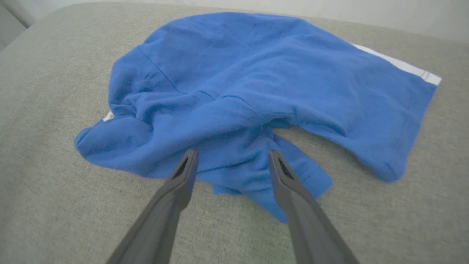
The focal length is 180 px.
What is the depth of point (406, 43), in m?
0.226
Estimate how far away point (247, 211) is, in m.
0.144
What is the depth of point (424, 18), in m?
0.335
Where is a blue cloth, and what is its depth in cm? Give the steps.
Pixel: (230, 75)
Edge pixels: (113, 65), (406, 156)
Size in pixels = √((406 - 113)² + (156 - 65)²) = 307 px
Real size ≈ 28.2 cm
Distance from the camera = focal length × real size / size in pixels = 180 × 28.2 / 307 = 16.5 cm
